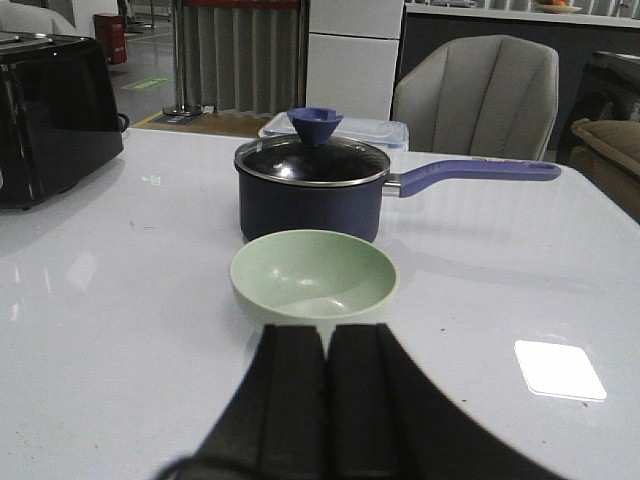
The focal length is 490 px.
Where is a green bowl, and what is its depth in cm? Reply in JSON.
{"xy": [323, 279], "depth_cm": 45.9}
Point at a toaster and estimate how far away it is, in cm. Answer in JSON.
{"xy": [61, 134], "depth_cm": 61.1}
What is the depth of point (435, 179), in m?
0.533
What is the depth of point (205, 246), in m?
0.540
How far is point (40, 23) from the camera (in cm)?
157.7
